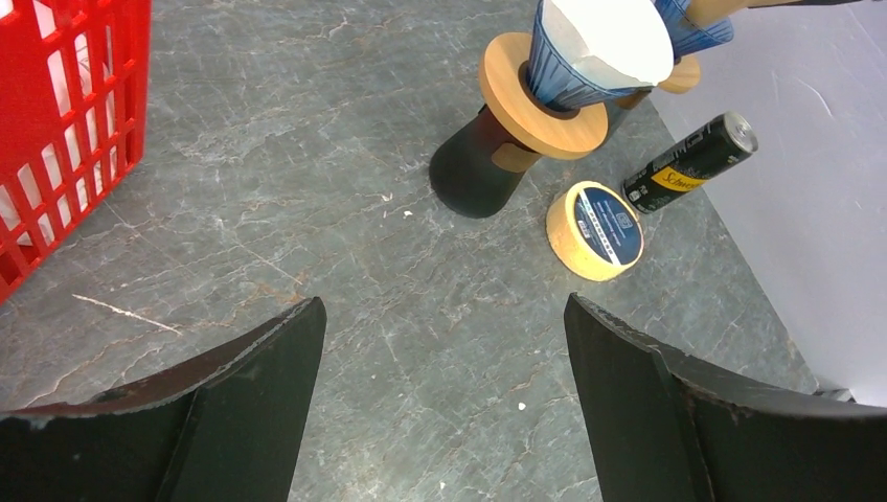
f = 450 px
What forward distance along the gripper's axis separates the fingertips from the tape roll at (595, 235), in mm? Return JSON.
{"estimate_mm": 233}
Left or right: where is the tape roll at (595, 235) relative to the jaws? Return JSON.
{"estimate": "right"}
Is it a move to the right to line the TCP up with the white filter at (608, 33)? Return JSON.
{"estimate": true}
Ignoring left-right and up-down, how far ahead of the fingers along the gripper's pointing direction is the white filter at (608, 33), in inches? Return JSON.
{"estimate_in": 8.1}
